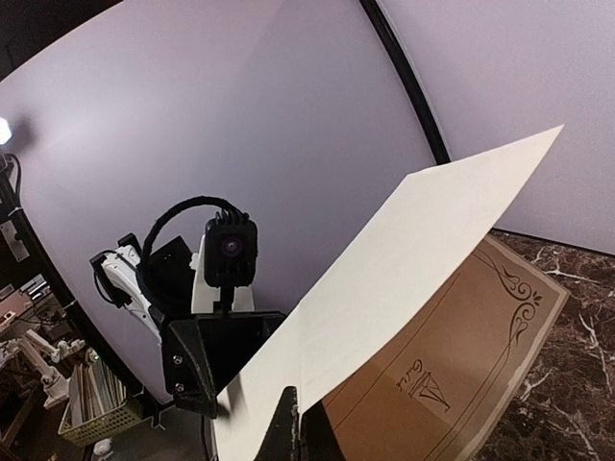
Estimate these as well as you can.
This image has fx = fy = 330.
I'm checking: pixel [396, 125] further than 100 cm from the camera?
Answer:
no
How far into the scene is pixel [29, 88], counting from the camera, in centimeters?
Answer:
53.5 cm
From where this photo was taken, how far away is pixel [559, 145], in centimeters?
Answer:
49.2 cm
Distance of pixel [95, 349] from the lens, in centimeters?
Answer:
64.9 cm
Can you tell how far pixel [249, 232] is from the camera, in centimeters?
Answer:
22.7 cm
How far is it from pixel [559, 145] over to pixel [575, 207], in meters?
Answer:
0.138 m
